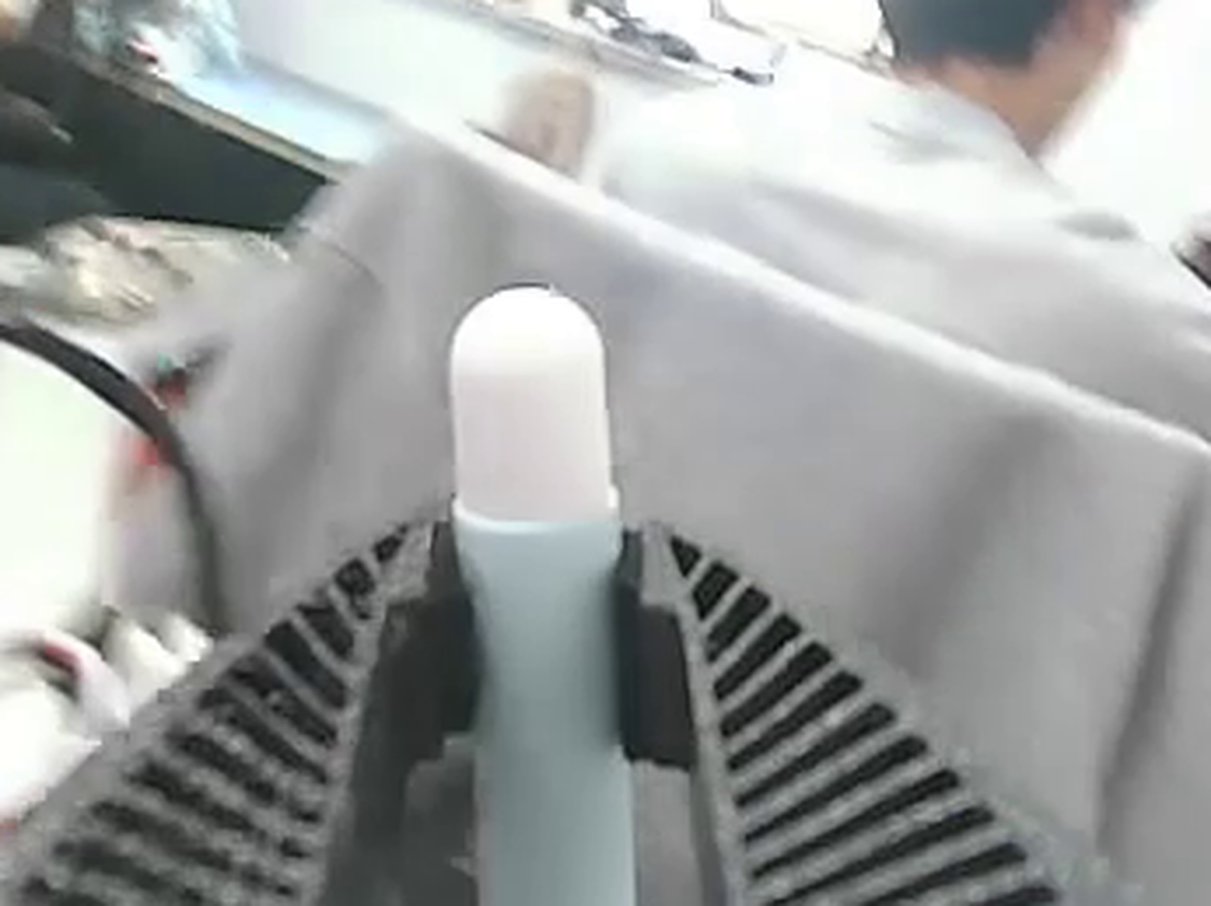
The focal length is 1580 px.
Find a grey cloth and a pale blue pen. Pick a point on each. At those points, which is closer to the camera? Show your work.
Grey cloth: pixel (873, 407), depth ≈ 76.1 cm
Pale blue pen: pixel (547, 862), depth ≈ 13.2 cm
Compare the depths: 13.2 < 76.1
Closer to the camera: pale blue pen
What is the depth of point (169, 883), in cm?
8.9
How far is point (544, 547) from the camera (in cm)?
12.7
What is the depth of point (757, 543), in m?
0.78
